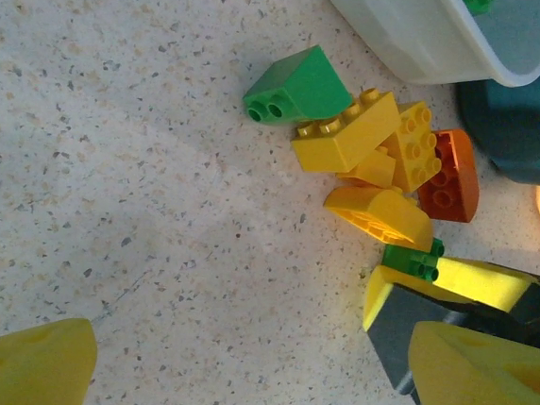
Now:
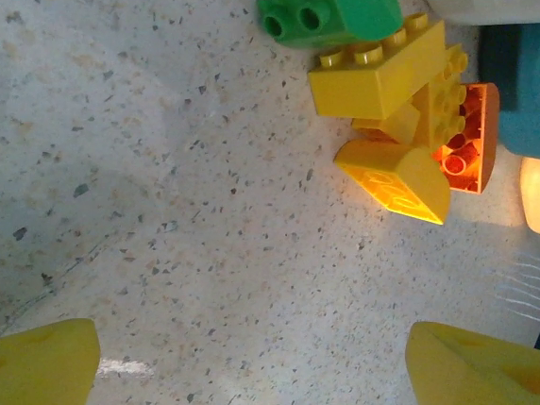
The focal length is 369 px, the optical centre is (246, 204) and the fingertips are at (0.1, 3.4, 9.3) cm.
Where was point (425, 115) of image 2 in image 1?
[400, 161]
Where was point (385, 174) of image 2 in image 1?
[363, 213]
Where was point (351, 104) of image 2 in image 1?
[324, 162]
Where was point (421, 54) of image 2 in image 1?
[375, 118]
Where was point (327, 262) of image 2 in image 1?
[329, 291]
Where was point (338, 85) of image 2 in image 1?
[312, 149]
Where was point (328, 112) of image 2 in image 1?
[310, 169]
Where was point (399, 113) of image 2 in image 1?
[374, 163]
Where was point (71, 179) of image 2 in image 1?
[119, 235]
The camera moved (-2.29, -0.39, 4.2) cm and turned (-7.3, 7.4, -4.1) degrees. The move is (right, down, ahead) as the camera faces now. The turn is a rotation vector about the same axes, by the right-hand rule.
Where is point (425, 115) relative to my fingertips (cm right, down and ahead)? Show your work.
Same point in image 1: (400, 161)
Lens distortion: small
With the camera's turn undone = (400, 161) rotated by (7.3, -7.4, 4.1) degrees = (353, 125)
Parallax in x = 353 - 425 = -72 px
Pixels from centre = 353 - 246 = 107 px
Depth = (focal length * move right - pixels from centre * move ahead) / parallax = (369 * (-2.29) - 107 * 4.2) / (-72) = (-845.01 - 449.4) / (-72) = -1294.41 / (-72) = 18.0 cm
Right of the camera = (x - centre x) * depth / focal length = (425 - 246) * 18.0 / 369 = 8.7 cm
Down from the camera = (y - centre y) * depth / focal length = (115 - 204) * 18.0 / 369 = -4.3 cm
From the fingertips = (right, down, depth) - fingertips = (8.7, -4.3, 18.0) - (0.1, 3.4, 9.3) = (8.6, -7.7, 8.7) cm
Would closing now pinch that exact spot? no
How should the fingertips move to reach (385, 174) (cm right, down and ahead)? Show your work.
Same point in image 1: (363, 213)
Lens distortion: small
With the camera's turn undone = (363, 213) rotated by (7.3, -7.4, 4.1) degrees = (313, 173)
Parallax in x = 313 - 385 = -72 px
Pixels from centre = 313 - 246 = 67 px
Depth = (focal length * move right - pixels from centre * move ahead) / parallax = (369 * (-2.29) - 67 * 4.2) / (-72) = (-845.01 - 281.4) / (-72) = -1126.41 / (-72) = 15.6 cm
Right of the camera = (x - centre x) * depth / focal length = (385 - 246) * 15.6 / 369 = 5.9 cm
Down from the camera = (y - centre y) * depth / focal length = (174 - 204) * 15.6 / 369 = -1.3 cm
From the fingertips = (right, down, depth) - fingertips = (5.9, -1.3, 15.6) - (0.1, 3.4, 9.3) = (5.8, -4.7, 6.3) cm
Would closing now pinch that exact spot? no
